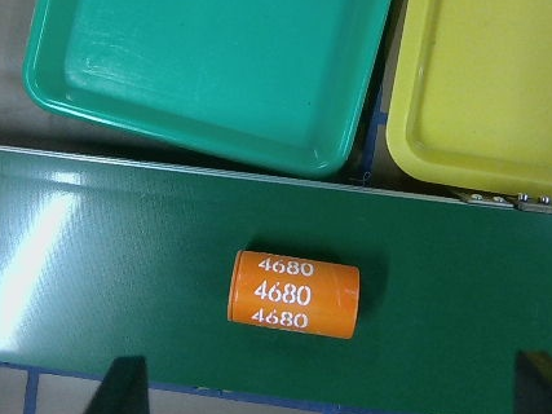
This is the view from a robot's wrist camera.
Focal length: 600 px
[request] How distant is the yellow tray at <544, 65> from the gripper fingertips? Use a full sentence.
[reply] The separation between the fingertips and the yellow tray measures 14.8 in.
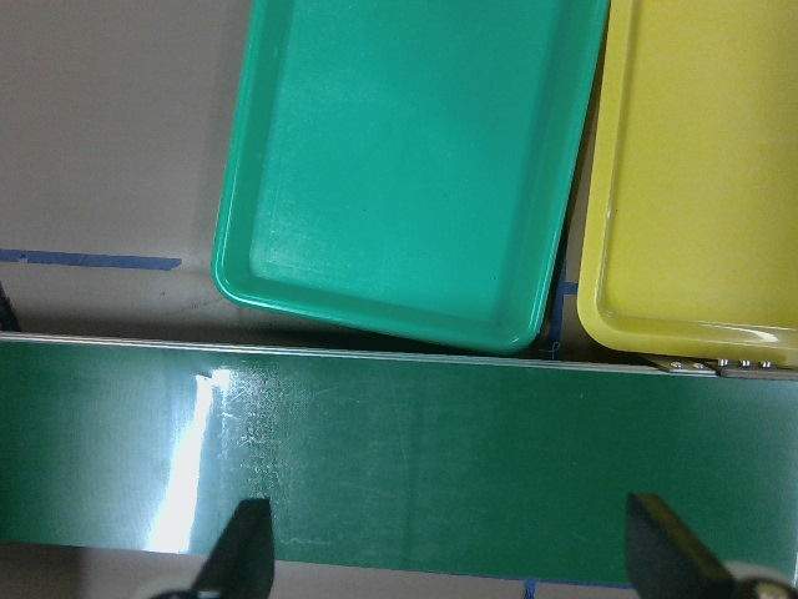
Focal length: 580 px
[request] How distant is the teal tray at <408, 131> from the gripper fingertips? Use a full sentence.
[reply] The separation between the fingertips and the teal tray measures 13.4 in.
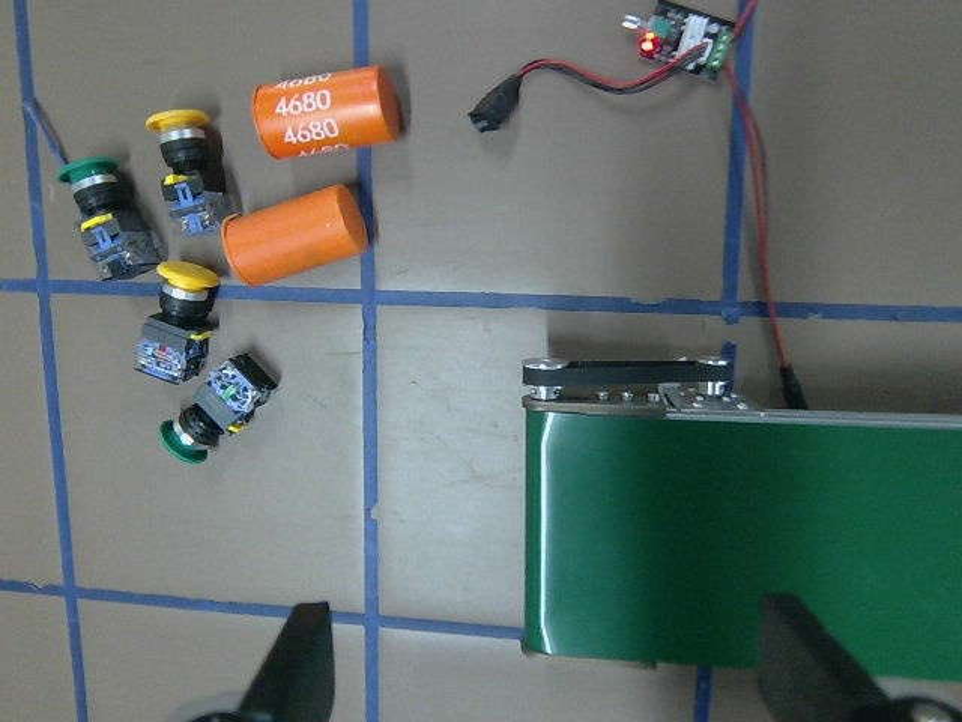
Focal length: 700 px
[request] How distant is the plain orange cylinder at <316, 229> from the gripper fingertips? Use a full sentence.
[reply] The separation between the fingertips and the plain orange cylinder at <316, 229> measures 13.0 in.
